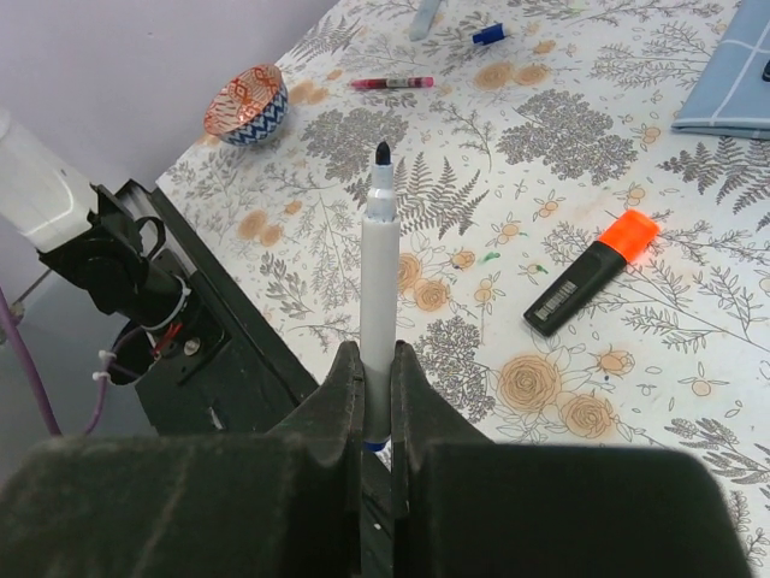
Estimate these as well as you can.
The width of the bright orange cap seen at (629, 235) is 26 mm.
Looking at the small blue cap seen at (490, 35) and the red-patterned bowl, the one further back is the red-patterned bowl.
